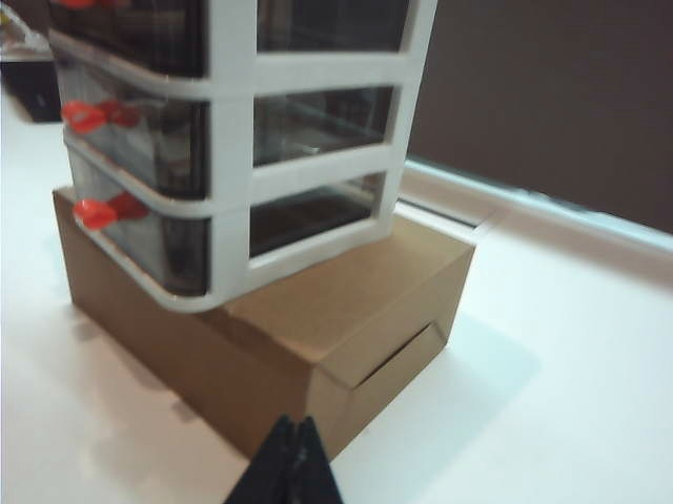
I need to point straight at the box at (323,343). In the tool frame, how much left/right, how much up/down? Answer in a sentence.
Go 0.002 meters left and 0.072 meters down.
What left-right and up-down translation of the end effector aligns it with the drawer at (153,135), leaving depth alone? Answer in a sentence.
Shift it 0.073 meters left and 0.018 meters up.
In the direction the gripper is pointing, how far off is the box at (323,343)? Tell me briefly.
Close to 0.105 meters.
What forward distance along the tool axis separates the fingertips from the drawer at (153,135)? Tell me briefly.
Approx. 0.131 meters.
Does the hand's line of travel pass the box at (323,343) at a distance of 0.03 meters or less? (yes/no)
no
